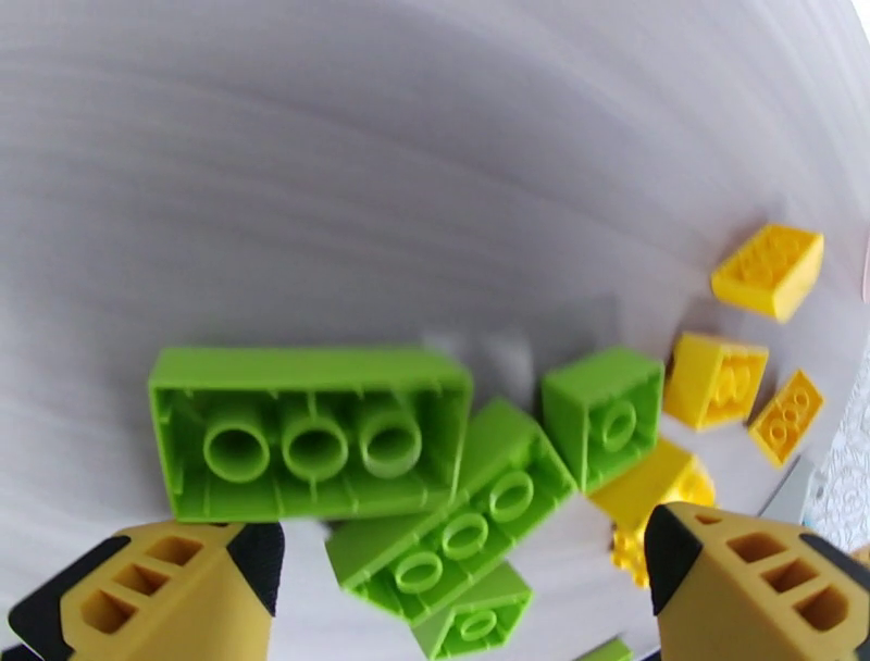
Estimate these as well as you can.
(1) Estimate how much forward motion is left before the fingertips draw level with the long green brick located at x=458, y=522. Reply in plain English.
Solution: 0.014 meters more.
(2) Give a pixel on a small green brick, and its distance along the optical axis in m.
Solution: x=604, y=413, 0.121 meters
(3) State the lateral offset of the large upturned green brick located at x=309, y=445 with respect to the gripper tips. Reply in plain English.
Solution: 0.030 meters left, more or less.
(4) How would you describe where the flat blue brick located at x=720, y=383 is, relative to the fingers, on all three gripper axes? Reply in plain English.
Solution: I don't see any flat blue brick in this image.
